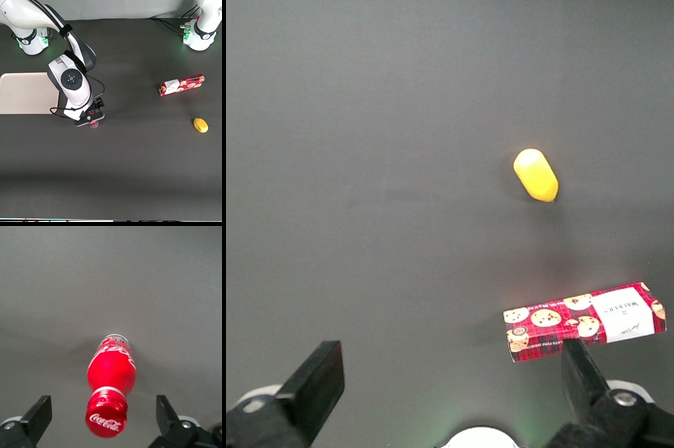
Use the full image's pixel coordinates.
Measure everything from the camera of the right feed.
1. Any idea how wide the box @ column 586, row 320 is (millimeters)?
Roughly 77mm.
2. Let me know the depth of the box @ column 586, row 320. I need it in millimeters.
578mm, roughly.
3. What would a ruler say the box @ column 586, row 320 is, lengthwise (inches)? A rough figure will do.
Roughly 9in at its longest.
